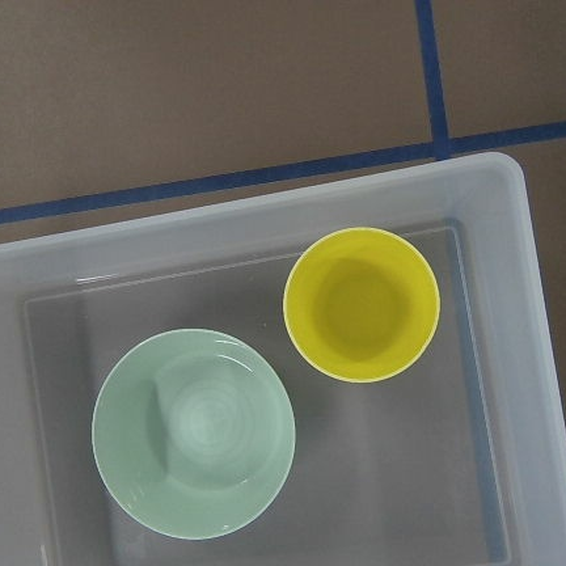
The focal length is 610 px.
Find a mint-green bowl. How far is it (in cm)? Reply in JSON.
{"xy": [195, 433], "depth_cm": 40.1}
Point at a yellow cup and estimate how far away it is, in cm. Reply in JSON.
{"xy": [362, 303], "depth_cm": 38.6}
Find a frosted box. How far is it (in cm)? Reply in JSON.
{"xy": [556, 433], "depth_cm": 27.6}
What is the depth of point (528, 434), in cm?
32.8
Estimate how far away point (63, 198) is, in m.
0.422
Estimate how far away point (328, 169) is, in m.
0.398
